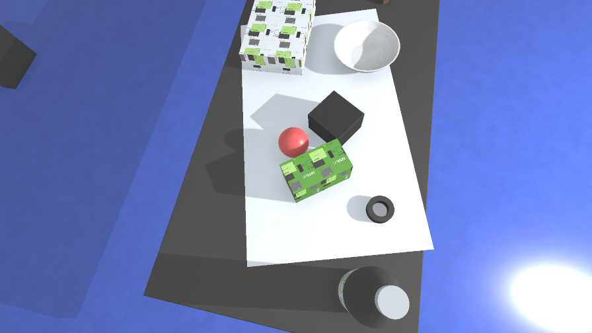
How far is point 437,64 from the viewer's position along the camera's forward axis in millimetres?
1466

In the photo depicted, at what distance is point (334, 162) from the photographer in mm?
588

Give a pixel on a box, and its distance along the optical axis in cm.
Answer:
(335, 119), 63.6 cm

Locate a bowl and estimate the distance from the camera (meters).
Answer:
(367, 45), 0.768 meters

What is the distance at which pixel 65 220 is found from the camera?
1324mm

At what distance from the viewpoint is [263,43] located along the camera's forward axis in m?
0.722

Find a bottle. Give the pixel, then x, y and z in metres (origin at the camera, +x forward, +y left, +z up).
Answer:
(371, 296), at (0.330, -0.083, -0.142)

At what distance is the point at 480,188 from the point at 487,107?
1.297ft

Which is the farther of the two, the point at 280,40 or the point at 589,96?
the point at 589,96

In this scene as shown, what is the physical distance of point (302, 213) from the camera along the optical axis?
2.077 ft

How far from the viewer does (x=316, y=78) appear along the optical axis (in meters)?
0.749

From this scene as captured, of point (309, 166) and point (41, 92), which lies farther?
point (41, 92)

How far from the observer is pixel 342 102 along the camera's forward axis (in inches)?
25.56

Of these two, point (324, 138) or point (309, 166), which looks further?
point (324, 138)

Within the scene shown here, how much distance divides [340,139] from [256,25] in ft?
1.202

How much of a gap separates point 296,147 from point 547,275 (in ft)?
3.712

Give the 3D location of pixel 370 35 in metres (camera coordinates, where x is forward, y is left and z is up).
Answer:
(0.765, -0.188, 0.332)

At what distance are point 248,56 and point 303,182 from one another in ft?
1.152

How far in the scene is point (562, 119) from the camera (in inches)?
51.91

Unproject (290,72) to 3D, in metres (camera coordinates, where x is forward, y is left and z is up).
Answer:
(0.752, 0.014, 0.234)
